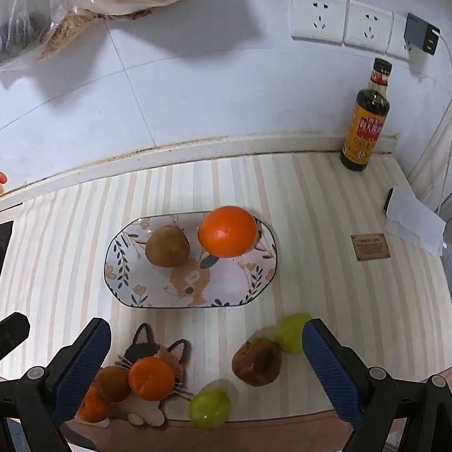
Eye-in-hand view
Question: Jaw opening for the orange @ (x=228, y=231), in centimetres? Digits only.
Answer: 8.3

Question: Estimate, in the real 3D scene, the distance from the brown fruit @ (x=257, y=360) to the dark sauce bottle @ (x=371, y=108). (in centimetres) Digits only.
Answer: 42.4

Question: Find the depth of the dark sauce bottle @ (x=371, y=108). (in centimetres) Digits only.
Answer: 29.2

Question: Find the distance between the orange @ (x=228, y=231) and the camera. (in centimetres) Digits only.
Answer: 32.9

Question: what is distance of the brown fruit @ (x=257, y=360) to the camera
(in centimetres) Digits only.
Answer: 27.0

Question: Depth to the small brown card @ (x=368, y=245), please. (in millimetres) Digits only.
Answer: 362

